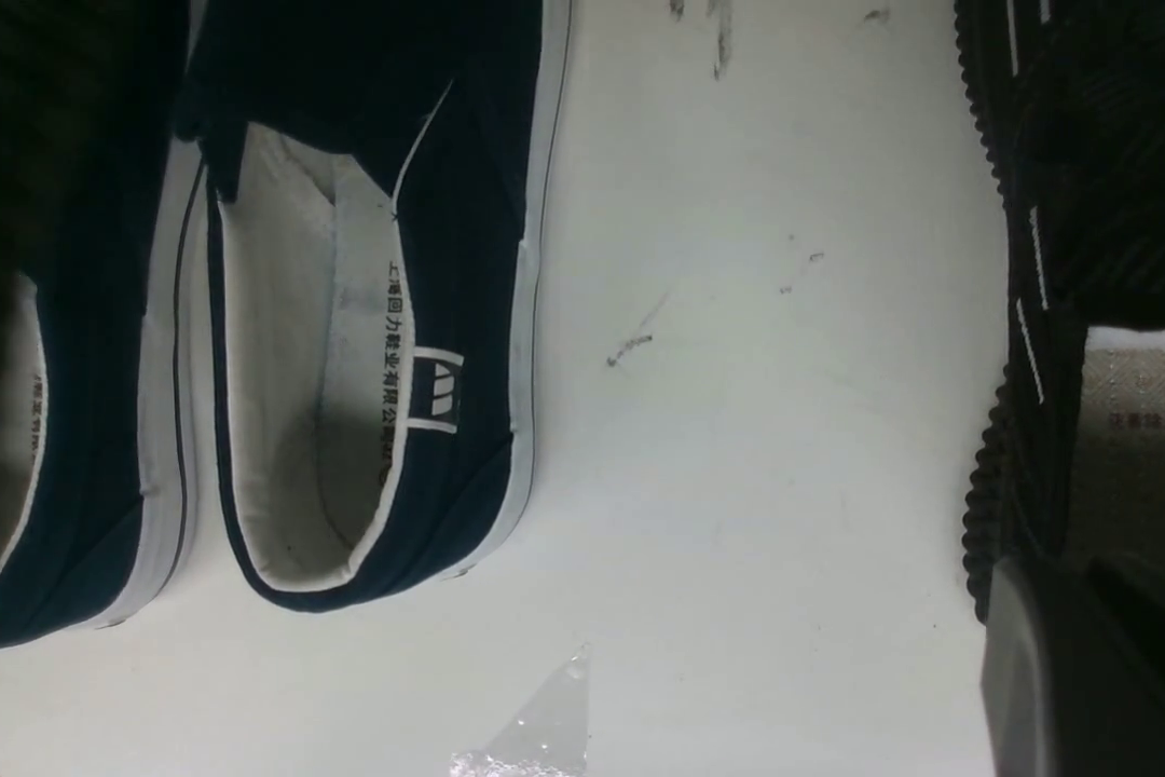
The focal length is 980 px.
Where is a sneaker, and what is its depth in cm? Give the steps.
Pixel: (368, 109)
Edge pixels: (211, 305), (534, 305)
Apparent span = 534 - 211 = 323 px
True span: about 9.1 cm
Depth = focal length * true span / apparent span = 980 * 9.1 / 323 = 27.6 cm
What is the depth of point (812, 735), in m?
0.307
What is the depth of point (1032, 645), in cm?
10.0
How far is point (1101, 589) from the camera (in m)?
0.109
